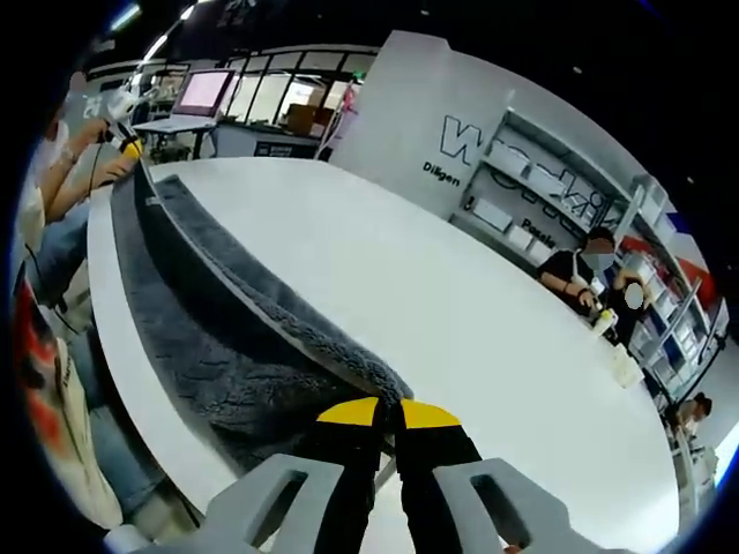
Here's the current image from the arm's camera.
The surface at 501,320 and the surface at 453,267 differ in depth, and the closer of them is the surface at 501,320.
Going straight from the surface at 248,107 to the surface at 513,426 covers 5.928 meters.
From the viewpoint of this photo, the surface at 573,344 is 0.587 meters away.
Of the surface at 528,104 and the surface at 513,426, the one sitting further away is the surface at 528,104.
In this image, the depth of the surface at 283,90 is roughly 3.175 meters.
The surface at 248,107 appears at a camera distance of 3.472 meters.
The estimated distance from the surface at 573,344 to the surface at 501,320 is 0.366 meters.
From the surface at 453,267 to the surface at 528,104 it is 2.698 meters.
